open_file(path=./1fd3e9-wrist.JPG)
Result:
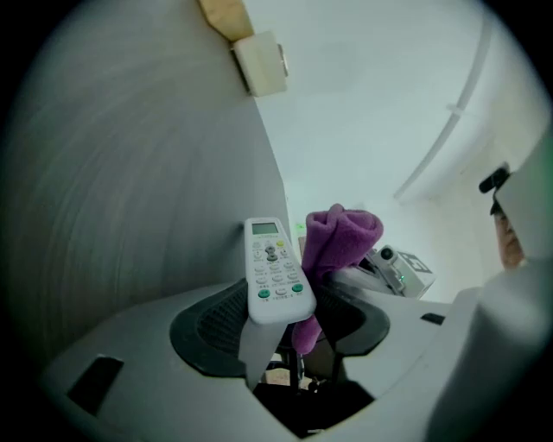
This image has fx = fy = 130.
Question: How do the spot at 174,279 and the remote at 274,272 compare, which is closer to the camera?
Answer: spot at 174,279

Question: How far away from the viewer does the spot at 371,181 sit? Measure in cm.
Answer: 99.6

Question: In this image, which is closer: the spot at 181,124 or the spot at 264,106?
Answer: spot at 181,124

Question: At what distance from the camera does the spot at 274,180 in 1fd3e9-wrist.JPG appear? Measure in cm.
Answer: 55.2

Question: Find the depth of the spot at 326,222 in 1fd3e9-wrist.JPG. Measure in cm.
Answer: 8.6

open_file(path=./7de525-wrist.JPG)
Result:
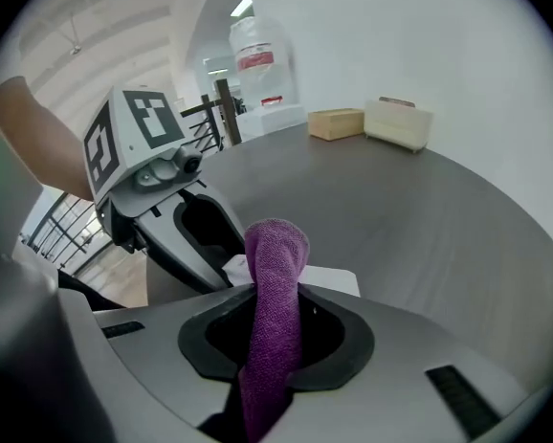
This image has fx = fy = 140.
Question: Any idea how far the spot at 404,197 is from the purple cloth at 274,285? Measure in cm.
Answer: 26.6

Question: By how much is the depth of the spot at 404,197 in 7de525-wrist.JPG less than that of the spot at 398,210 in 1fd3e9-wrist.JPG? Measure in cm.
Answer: 118.1

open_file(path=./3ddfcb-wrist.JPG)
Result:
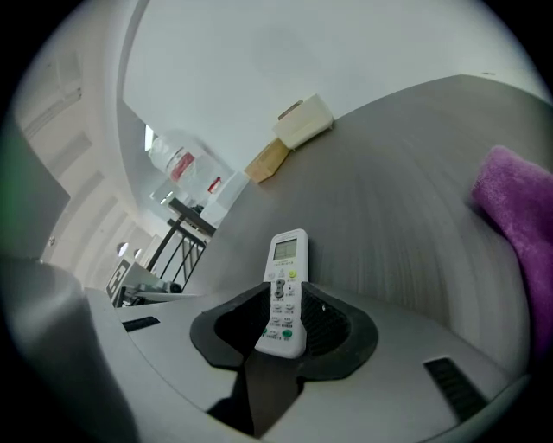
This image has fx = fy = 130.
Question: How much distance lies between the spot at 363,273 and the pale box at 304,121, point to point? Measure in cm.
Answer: 47.1

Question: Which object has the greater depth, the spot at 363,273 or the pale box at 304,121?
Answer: pale box at 304,121

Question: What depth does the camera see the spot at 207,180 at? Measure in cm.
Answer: 64.3

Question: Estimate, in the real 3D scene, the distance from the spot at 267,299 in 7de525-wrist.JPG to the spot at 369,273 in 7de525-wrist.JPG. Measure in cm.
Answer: 12.4

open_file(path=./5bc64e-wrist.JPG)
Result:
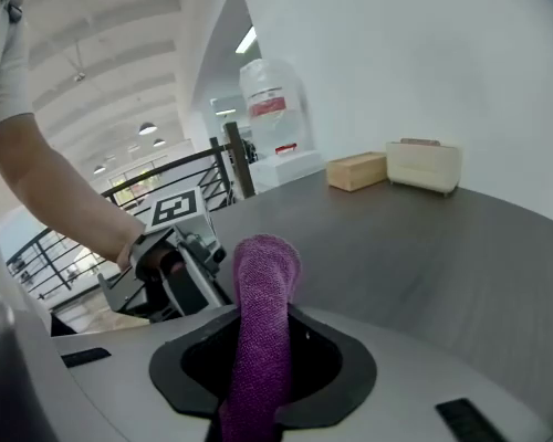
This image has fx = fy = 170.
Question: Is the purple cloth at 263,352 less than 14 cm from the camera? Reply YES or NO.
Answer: YES

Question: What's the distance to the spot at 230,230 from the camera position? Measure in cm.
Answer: 43.0

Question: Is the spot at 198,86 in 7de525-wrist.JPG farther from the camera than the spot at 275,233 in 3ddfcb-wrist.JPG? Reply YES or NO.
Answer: YES

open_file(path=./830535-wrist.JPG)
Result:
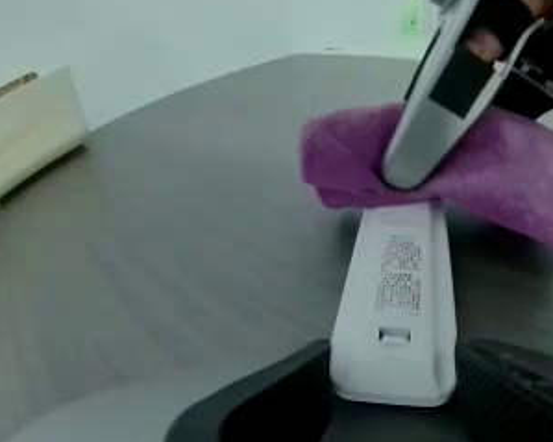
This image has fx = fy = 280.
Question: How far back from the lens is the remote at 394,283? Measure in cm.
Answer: 10.0

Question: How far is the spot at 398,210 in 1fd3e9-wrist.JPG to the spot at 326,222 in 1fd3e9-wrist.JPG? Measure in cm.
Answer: 203.0

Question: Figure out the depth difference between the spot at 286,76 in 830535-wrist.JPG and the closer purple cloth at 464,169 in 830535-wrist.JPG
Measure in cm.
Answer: 43.3

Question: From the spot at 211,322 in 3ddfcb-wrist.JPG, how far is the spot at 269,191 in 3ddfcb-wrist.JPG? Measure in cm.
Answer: 36.6

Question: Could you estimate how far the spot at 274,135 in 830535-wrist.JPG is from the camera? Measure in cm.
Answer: 31.2

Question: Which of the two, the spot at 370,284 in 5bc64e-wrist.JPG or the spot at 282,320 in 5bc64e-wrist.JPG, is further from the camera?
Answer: spot at 370,284 in 5bc64e-wrist.JPG

